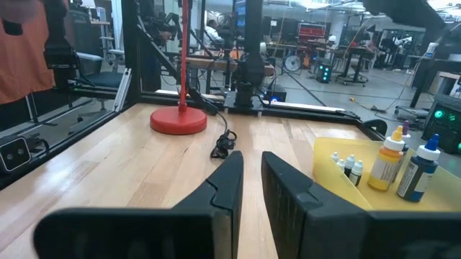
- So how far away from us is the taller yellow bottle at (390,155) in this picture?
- Approximately 39.8 centimetres.
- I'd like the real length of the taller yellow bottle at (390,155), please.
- Approximately 11.6 centimetres.
